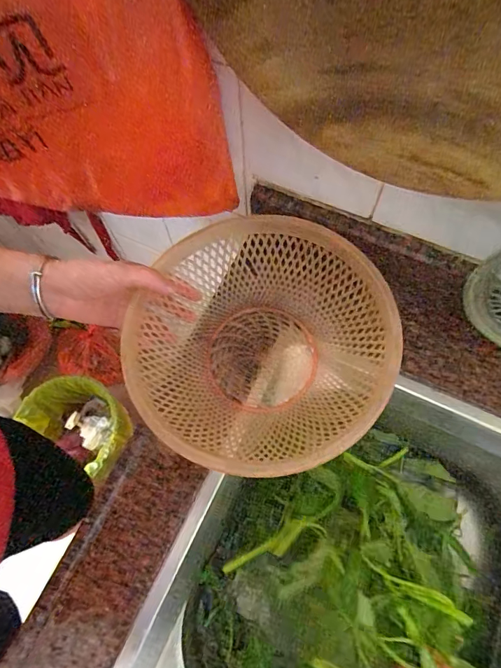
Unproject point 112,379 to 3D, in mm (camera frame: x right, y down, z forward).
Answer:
(-394, 131, 1157)

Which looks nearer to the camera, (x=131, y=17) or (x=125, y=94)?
(x=131, y=17)

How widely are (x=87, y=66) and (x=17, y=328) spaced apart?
3.098ft

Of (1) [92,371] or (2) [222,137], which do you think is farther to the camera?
(1) [92,371]

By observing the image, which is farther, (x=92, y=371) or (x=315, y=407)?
(x=92, y=371)

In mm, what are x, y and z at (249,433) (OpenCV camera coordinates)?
(-1, 101, 415)

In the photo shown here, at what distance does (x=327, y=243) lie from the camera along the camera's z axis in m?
0.423

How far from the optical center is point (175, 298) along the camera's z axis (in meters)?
0.447

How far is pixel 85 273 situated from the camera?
37.8 centimetres

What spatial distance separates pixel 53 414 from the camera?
102.0cm

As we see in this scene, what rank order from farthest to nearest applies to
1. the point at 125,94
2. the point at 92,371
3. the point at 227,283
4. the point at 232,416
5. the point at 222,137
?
1. the point at 92,371
2. the point at 227,283
3. the point at 232,416
4. the point at 222,137
5. the point at 125,94

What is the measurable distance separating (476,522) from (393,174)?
43.4 cm

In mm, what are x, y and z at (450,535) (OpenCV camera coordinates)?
(248, 249, 501)

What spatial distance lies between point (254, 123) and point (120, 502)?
15.46 inches

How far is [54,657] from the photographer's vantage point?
359 millimetres

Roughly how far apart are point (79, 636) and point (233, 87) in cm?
50.7

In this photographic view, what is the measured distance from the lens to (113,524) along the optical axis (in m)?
0.399

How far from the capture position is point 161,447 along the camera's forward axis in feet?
1.400

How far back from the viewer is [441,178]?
302 millimetres

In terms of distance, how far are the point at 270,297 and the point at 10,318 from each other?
3.019 ft

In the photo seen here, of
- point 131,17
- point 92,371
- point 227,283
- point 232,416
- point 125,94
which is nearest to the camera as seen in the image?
point 131,17

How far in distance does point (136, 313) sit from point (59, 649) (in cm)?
31.0

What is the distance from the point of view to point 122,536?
39.5 cm
